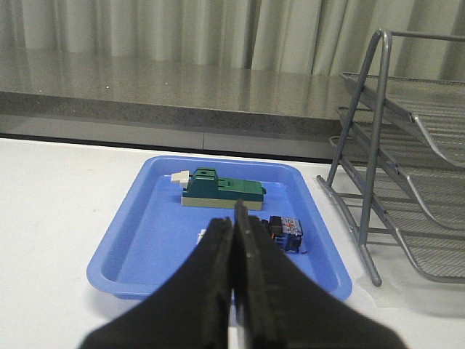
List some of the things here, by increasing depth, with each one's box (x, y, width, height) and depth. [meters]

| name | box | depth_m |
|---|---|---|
| blue tray | [87, 156, 265, 144] | 0.454 |
| green plastic part | [182, 167, 84, 35] | 0.513 |

